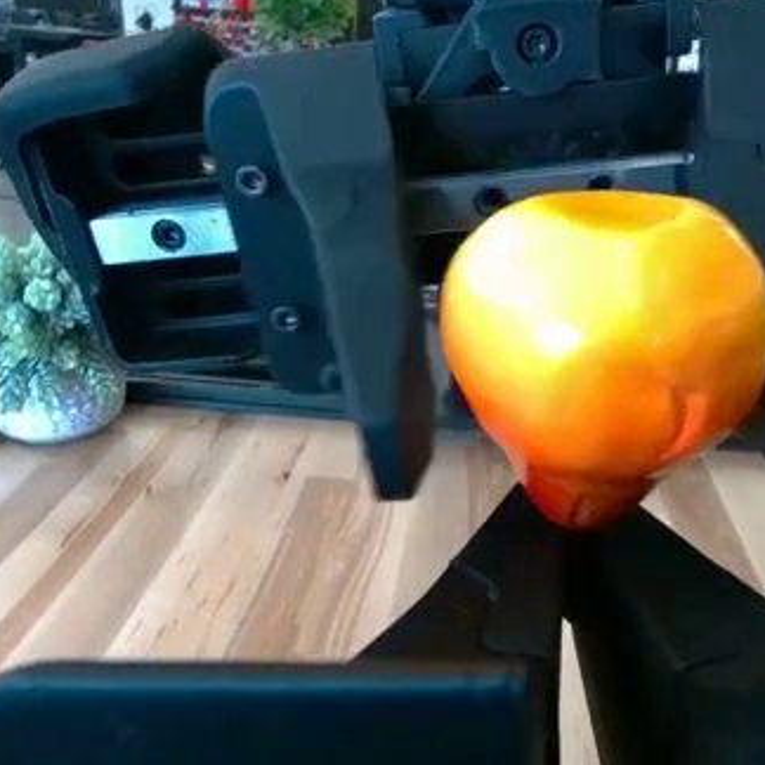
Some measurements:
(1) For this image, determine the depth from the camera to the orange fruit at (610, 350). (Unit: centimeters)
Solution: Approx. 7.1 cm.
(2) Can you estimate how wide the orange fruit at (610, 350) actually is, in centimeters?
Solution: Approx. 3.3 cm.
